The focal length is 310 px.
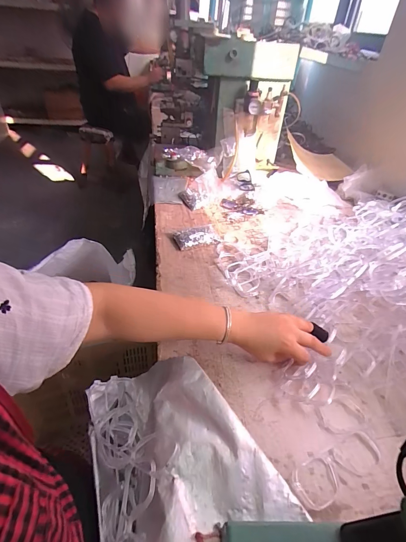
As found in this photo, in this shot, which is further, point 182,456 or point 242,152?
point 242,152

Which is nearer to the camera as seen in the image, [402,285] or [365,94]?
[402,285]

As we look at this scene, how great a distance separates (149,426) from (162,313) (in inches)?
6.46

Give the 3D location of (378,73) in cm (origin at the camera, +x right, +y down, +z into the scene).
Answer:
(62.9, -70.3, 109.2)

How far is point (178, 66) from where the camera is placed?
975 mm

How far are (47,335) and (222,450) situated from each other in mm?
273

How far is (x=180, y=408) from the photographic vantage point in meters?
0.452

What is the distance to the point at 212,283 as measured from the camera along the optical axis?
70.3 centimetres

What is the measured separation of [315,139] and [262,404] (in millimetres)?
1357

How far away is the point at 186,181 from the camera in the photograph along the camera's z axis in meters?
1.123

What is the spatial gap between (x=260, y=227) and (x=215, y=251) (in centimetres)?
19.9

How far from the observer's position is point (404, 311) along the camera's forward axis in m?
0.595

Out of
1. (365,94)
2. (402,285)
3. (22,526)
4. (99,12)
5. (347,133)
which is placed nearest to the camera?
(22,526)

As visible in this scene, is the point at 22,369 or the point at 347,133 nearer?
the point at 22,369

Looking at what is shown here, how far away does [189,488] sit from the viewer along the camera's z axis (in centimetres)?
37.9

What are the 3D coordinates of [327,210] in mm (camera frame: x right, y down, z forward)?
(412, -202, 1014)

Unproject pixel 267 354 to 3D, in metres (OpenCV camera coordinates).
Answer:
(0.105, 0.137, 0.502)

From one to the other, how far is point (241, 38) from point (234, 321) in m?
0.834

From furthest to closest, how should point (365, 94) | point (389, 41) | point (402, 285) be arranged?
point (365, 94)
point (389, 41)
point (402, 285)

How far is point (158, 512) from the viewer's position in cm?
36.0

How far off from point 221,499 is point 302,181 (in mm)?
964

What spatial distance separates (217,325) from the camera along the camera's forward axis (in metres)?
0.483

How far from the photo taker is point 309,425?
46.9cm
